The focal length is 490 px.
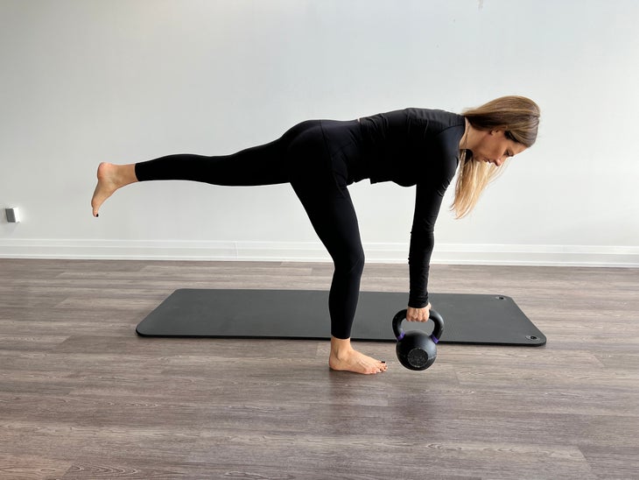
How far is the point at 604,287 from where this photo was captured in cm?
275

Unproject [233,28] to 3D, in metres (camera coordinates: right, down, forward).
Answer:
(-0.53, -1.30, 3.01)

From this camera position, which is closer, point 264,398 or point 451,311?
point 264,398

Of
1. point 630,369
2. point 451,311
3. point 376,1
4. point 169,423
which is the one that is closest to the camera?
point 169,423

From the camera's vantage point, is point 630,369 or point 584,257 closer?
point 630,369

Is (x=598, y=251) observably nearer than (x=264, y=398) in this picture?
No

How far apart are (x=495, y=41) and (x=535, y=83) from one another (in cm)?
35

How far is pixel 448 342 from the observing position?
2.08 metres

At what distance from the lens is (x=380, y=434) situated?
1.48 metres

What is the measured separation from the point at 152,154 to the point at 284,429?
2.30 meters

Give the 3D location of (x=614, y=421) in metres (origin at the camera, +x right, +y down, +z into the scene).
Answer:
(0.93, 0.57, 1.54)

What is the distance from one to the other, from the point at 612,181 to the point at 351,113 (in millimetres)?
1678

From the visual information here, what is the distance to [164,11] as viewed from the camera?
3.02 m

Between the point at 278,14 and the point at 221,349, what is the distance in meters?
2.06

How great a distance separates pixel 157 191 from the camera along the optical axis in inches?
129

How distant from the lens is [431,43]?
2.94 meters

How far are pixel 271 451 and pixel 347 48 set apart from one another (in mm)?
2384

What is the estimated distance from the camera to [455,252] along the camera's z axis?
10.5 ft

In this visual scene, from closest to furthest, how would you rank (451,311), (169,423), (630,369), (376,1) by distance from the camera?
(169,423) → (630,369) → (451,311) → (376,1)

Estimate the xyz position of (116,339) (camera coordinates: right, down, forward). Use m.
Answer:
(-0.89, 0.43, 2.14)

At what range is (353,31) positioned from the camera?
9.68 ft

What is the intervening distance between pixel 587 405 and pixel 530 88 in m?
1.99

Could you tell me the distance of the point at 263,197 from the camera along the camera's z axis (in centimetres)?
324
